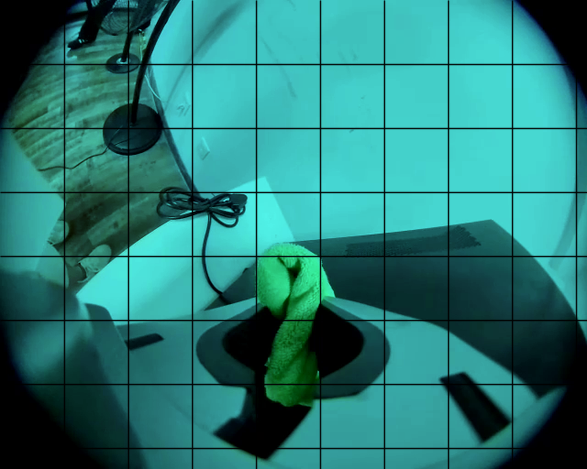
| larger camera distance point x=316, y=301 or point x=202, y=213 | point x=202, y=213 |
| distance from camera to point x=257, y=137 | 442 millimetres |
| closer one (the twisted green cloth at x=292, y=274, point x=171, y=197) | the twisted green cloth at x=292, y=274 |
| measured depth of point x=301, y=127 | 371 millimetres |
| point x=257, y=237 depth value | 350 millimetres |
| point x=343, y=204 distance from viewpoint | 446 millimetres |
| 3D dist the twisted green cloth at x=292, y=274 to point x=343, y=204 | 412 millimetres |
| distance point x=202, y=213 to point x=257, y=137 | 370 millimetres |
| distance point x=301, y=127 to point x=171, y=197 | 394 millimetres |
